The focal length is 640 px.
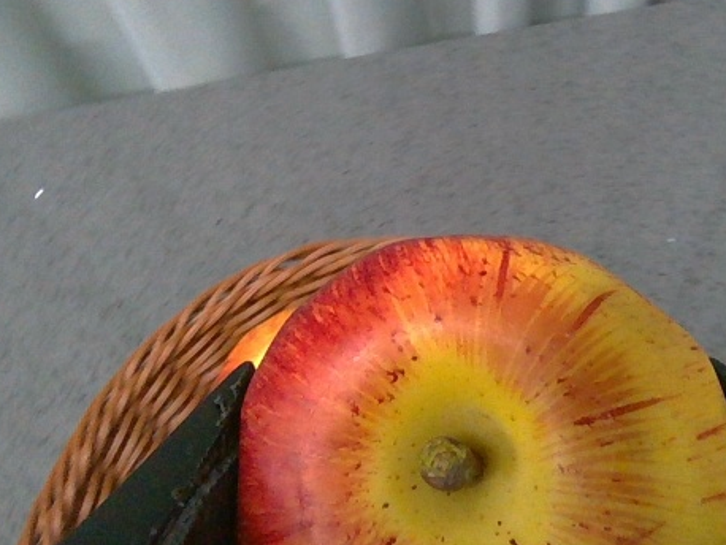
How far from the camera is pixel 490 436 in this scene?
0.076m

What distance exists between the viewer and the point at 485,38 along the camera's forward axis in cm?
45.0

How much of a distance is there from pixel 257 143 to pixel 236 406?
359 mm

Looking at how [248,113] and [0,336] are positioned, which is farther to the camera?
[248,113]

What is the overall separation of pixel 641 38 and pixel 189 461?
447 millimetres

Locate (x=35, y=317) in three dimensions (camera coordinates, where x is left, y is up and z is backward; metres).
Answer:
(0.183, -0.025, -0.370)

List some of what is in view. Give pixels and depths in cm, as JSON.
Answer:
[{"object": "apple", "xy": [490, 438], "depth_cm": 7.6}]

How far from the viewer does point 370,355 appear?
0.257 ft

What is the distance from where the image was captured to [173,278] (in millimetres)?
367

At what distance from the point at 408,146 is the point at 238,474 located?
0.338 metres

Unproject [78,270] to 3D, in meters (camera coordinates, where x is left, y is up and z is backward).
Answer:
(0.167, 0.002, -0.384)

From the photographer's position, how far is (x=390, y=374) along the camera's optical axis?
77mm

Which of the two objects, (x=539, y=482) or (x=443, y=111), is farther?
(x=443, y=111)

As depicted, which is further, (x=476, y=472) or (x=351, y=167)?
(x=351, y=167)

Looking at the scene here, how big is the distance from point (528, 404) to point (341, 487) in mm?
24

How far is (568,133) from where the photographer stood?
380mm

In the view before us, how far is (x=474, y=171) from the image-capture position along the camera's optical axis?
376mm

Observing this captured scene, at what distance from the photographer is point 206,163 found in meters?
0.419
